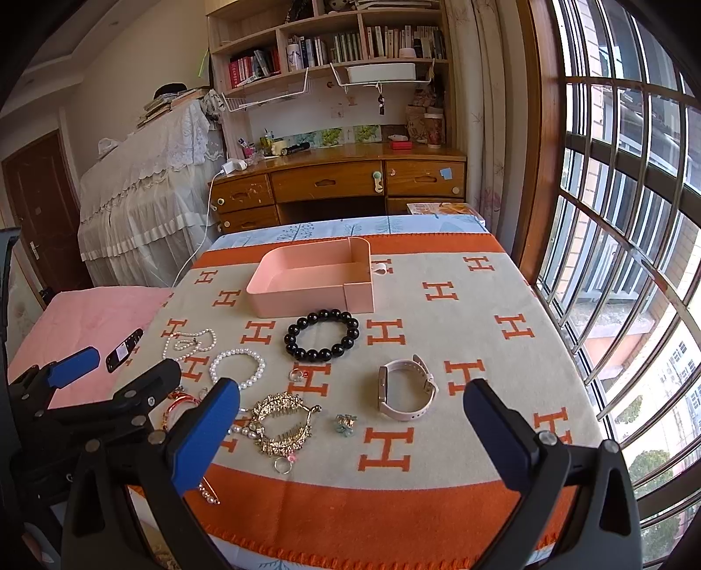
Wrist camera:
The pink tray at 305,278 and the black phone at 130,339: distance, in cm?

59.3

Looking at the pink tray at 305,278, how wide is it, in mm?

188

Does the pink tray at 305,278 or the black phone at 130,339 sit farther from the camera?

black phone

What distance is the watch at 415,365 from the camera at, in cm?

27.0

